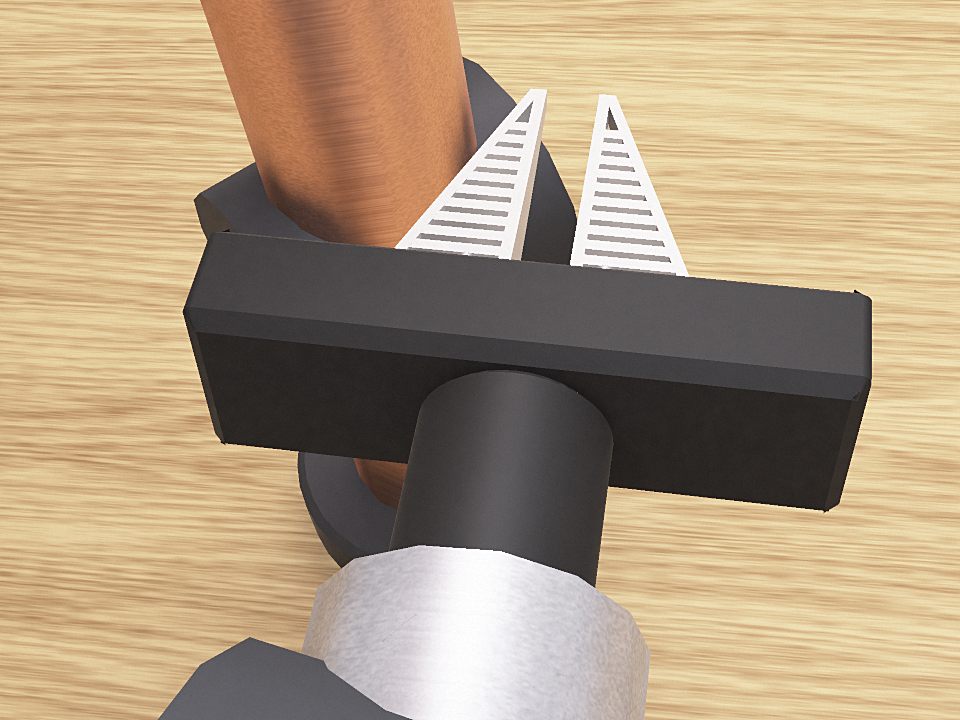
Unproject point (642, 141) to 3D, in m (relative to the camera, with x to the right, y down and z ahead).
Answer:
(0.086, -0.115, 0.839)

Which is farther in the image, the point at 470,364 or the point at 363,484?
the point at 363,484

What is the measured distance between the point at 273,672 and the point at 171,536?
1.455 feet

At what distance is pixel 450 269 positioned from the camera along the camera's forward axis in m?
0.378

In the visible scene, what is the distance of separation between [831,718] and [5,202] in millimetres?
507

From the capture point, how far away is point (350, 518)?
69.2 centimetres

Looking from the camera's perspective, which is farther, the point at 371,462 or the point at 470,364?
the point at 371,462

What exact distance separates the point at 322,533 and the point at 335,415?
1.028 ft

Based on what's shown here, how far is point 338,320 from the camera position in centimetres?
37.0

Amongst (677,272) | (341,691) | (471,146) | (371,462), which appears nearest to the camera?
(341,691)

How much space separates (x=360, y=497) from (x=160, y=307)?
0.593 feet

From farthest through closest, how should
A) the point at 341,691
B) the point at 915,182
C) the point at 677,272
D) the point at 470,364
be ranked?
the point at 915,182 → the point at 677,272 → the point at 470,364 → the point at 341,691

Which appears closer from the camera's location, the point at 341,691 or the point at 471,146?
the point at 341,691

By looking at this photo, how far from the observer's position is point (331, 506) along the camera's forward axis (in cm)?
69.6

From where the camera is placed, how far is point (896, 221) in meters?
0.794

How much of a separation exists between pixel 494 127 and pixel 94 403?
1.046 feet

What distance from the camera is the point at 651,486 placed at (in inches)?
15.54

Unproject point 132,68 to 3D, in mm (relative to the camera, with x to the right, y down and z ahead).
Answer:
(-198, -166, 908)

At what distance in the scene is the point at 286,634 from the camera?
70.3 cm

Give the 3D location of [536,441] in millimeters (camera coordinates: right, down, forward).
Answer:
(12, 18, 352)

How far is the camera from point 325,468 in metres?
0.707

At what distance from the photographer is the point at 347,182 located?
0.504 metres

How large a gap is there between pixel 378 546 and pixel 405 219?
0.204 meters
